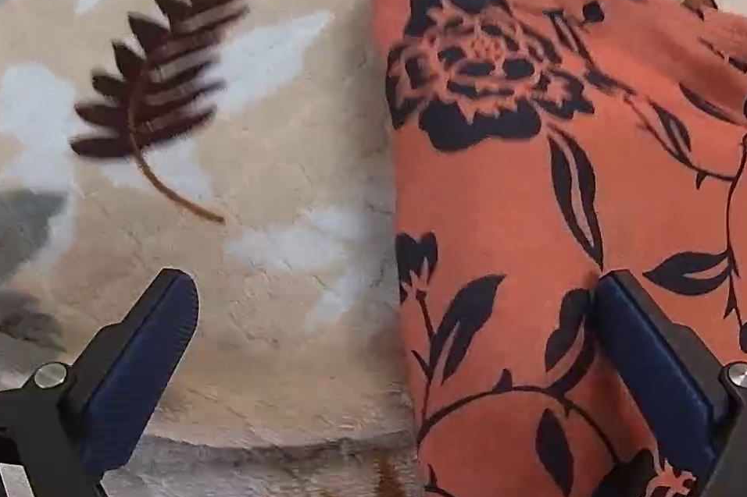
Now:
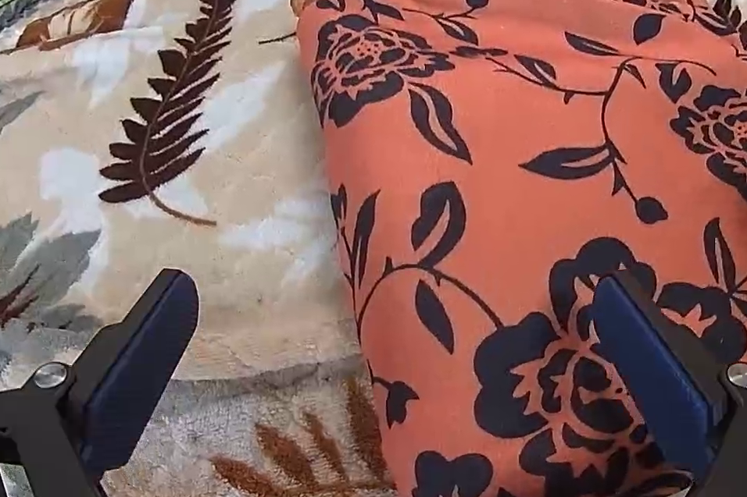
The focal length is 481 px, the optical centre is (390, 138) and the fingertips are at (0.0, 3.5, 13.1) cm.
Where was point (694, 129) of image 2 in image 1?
out of view
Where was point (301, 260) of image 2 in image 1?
[333, 296]
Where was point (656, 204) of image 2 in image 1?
out of view
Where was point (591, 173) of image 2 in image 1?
[710, 288]
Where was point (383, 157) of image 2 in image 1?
[510, 227]
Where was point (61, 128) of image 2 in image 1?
[35, 36]
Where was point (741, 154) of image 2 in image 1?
out of view
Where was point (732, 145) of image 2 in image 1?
out of view
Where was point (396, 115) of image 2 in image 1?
[532, 173]
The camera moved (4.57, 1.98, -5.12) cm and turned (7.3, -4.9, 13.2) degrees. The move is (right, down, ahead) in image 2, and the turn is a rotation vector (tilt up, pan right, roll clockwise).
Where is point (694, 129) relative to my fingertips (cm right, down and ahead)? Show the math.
In image 1: out of view, so can't triangulate
Depth by eye ≈ 16.8 cm
Right of the camera ≈ 12.4 cm
Down from the camera ≈ -0.3 cm
Offset = (right, down, depth) - fingertips = (12.4, -0.3, 16.8) - (0.0, 3.5, 13.1) = (12.4, -3.8, 3.7) cm
Between the fingers? no
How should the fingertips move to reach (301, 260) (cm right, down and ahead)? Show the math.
In image 1: (333, 296)
Lens distortion: small
With the camera's turn undone = (333, 296) rotated by (-7.3, 4.9, -13.2) degrees = (419, 371)
Disparity in x = 419 - 301 = 118 px
Pixels from centre = 419 - 390 = 29 px
Depth = (focal length * move right - pixels from centre * move ahead) / disparity = (481 * 4.57 - 29 * (-5.12)) / 118 = (2198.17 - (-148.48)) / 118 = 2346.65 / 118 = 19.9 cm
Right of the camera ≈ -3.8 cm
Down from the camera ≈ 5.3 cm
Offset = (right, down, depth) - fingertips = (-3.8, 5.3, 19.9) - (0.0, 3.5, 13.1) = (-3.8, 1.8, 6.8) cm
Between the fingers? no
